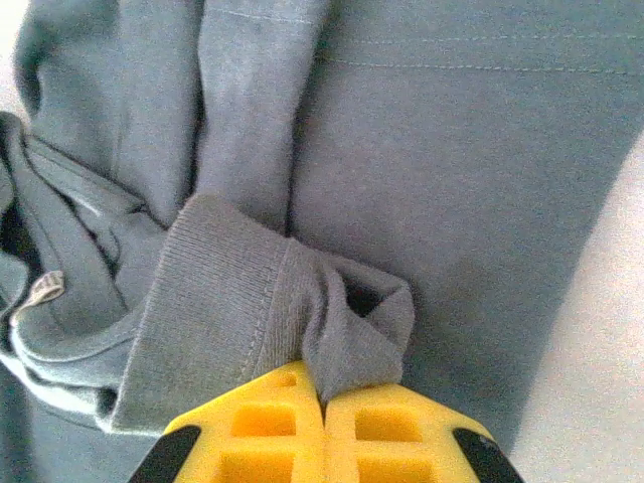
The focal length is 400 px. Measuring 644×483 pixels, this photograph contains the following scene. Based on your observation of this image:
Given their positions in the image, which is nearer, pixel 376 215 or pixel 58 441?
pixel 376 215

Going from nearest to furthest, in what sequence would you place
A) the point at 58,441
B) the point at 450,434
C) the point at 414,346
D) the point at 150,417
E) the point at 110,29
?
1. the point at 450,434
2. the point at 150,417
3. the point at 414,346
4. the point at 110,29
5. the point at 58,441

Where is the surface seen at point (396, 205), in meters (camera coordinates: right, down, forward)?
(0.022, -0.010, 0.111)

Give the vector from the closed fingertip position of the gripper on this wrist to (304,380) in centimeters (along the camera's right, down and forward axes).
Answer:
(-0.5, -0.5, -1.4)

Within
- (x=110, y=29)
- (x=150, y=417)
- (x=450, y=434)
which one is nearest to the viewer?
(x=450, y=434)

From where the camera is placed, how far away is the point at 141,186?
0.471 feet

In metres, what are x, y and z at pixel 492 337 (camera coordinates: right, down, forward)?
(0.045, 0.025, 0.103)

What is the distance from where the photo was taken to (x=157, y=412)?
89 mm

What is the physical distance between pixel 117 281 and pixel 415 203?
0.106m

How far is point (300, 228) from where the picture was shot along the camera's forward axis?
0.404 ft

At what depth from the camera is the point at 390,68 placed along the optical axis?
0.111m

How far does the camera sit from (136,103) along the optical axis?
143mm

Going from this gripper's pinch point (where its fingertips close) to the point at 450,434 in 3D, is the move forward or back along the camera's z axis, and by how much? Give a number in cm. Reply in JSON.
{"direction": "back", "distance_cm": 3.2}

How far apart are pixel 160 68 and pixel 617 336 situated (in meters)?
0.156

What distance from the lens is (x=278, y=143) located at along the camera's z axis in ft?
0.381

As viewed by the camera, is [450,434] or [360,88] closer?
[450,434]

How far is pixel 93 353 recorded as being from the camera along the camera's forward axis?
0.113m

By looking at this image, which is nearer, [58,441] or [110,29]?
[110,29]

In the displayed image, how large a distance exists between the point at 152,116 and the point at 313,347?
0.105 m

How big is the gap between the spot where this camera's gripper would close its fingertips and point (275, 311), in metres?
0.023

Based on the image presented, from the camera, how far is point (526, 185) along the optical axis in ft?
0.323

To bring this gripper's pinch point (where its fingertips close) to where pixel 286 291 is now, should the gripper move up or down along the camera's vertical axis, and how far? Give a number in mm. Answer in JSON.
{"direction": "up", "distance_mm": 23}

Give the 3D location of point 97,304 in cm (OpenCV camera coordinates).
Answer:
(-7.7, 2.2, 13.5)

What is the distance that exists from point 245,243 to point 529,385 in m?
0.082

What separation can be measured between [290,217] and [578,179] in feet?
0.256

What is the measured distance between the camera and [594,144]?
0.304 ft

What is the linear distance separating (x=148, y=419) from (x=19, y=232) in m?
0.119
